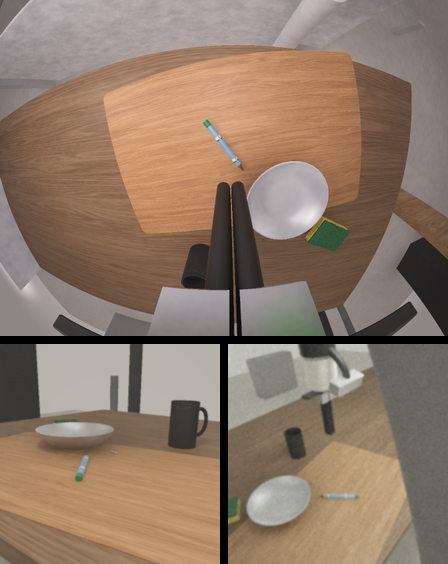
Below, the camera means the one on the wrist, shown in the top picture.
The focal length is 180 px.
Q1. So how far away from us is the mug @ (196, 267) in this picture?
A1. Roughly 36.0 centimeters from the viewpoint.

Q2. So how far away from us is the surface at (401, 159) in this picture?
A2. Roughly 35.3 centimeters from the viewpoint.

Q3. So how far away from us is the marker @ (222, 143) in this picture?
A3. Roughly 35.2 centimeters from the viewpoint.

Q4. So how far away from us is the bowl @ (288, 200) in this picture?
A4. Roughly 39.1 centimeters from the viewpoint.

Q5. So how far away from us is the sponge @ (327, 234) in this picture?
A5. Roughly 39.3 centimeters from the viewpoint.

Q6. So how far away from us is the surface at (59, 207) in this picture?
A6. Roughly 44.3 centimeters from the viewpoint.

